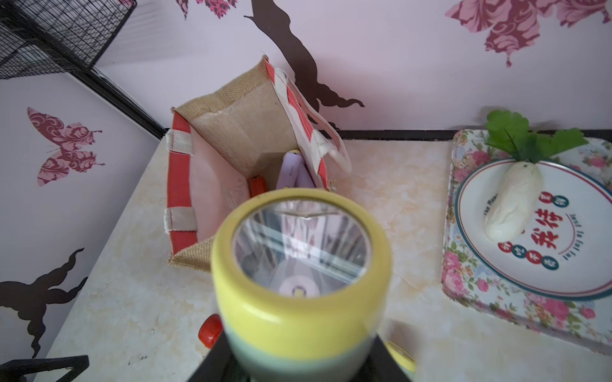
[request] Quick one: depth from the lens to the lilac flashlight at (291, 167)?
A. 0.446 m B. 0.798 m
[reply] A
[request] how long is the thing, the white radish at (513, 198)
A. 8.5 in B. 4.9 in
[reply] B
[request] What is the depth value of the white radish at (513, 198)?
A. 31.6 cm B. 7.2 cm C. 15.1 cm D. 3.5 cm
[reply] A
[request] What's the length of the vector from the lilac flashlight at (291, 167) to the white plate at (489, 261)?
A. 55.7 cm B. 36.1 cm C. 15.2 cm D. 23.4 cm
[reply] B
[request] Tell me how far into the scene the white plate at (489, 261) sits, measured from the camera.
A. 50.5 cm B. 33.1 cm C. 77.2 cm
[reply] B
